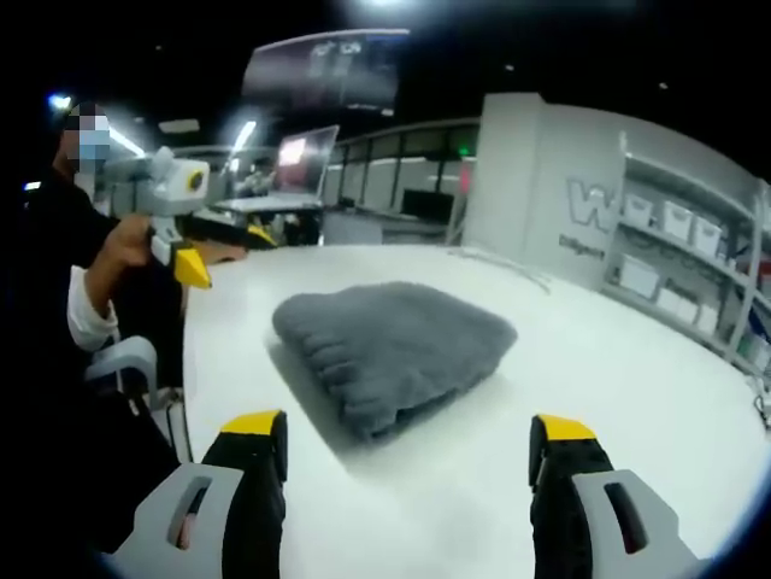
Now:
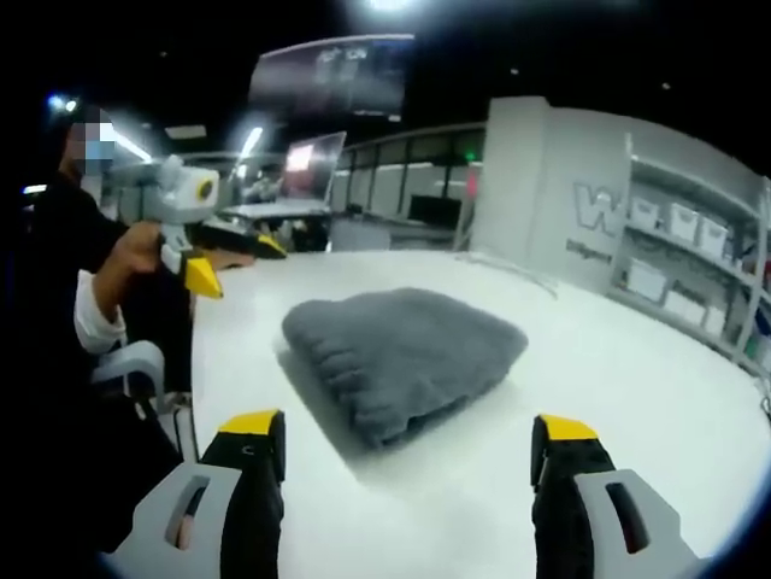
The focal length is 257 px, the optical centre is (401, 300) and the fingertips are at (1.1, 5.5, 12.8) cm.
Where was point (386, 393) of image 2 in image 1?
[374, 385]
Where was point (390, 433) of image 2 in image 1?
[380, 426]
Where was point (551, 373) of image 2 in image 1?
[542, 367]
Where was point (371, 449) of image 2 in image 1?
[361, 441]
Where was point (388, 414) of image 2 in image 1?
[376, 406]
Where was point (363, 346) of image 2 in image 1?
[354, 339]
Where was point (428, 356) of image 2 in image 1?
[418, 349]
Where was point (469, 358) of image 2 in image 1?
[458, 352]
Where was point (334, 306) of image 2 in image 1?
[325, 300]
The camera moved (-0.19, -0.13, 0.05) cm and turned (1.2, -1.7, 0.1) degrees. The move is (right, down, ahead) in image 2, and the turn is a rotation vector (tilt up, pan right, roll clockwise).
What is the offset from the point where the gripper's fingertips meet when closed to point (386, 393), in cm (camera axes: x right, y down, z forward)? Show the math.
Same point in image 1: (374, 385)
Lens distortion: small
With the camera's turn undone = (374, 385) rotated by (-1.2, 1.7, -0.1) degrees = (382, 391)
Shift in x = 382 - 386 = -4 px, too small to triangulate
Depth by eye ≈ 14.8 cm
Right of the camera ≈ -0.9 cm
Down from the camera ≈ 5.6 cm
Offset = (right, down, depth) - fingertips = (-0.9, 5.6, 14.8) - (1.1, 5.5, 12.8) = (-2.0, 0.1, 2.0) cm
Is that point where the fingertips would close? no
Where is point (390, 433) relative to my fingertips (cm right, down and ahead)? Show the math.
Same point in image 1: (380, 426)
Lens distortion: small
With the camera's turn undone = (380, 426) rotated by (-1.2, 1.7, -0.1) degrees = (388, 433)
Shift in x = 388 - 390 = -2 px, too small to triangulate
Depth by eye ≈ 13.8 cm
Right of the camera ≈ -0.6 cm
Down from the camera ≈ 7.9 cm
Offset = (right, down, depth) - fingertips = (-0.6, 7.9, 13.8) - (1.1, 5.5, 12.8) = (-1.7, 2.4, 1.0) cm
Is that point where the fingertips would close? no
